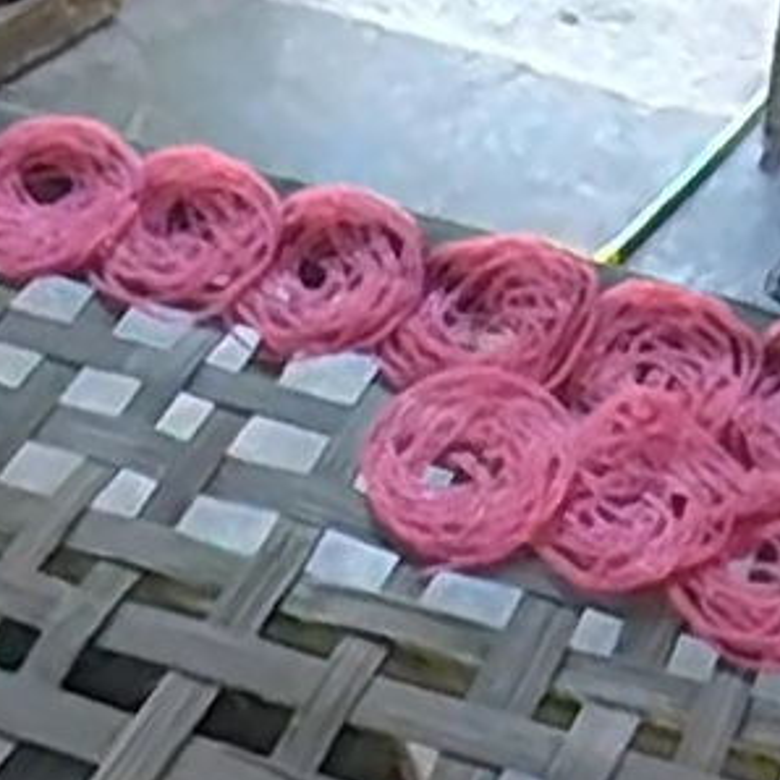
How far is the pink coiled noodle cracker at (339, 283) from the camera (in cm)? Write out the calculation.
Opposite edges: (235, 300), (419, 299)
True span ≈ 6.7 cm
Span in pixels = √((419 − 235)² + (300 − 299)²) = 184 px
Focal length ≈ 1740 px
Depth = focal length × true span ÷ span in pixels = 1740 × 6.7 ÷ 184 = 63.4 cm
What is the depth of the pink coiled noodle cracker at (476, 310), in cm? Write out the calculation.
Opposite edges: (385, 339), (579, 338)
True span ≈ 7.0 cm
Span in pixels = √((579 − 385)² + (339 − 338)²) = 194 px
Depth = focal length × true span ÷ span in pixels = 1740 × 7.0 ÷ 194 = 62.8 cm
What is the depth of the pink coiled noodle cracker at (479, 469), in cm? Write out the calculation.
Opposite edges: (358, 468), (575, 468)
True span ≈ 7.3 cm
Span in pixels = 575 − 358 = 217 px
Depth = focal length × true span ÷ span in pixels = 1740 × 7.3 ÷ 217 = 58.5 cm
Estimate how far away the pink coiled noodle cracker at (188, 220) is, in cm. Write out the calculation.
Opposite edges: (220, 151), (152, 306)
True span ≈ 6.3 cm
Span in pixels = √((220 − 152)² + (306 − 151)²) = 169 px
Depth = focal length × true span ÷ span in pixels = 1740 × 6.3 ÷ 169 = 64.9 cm
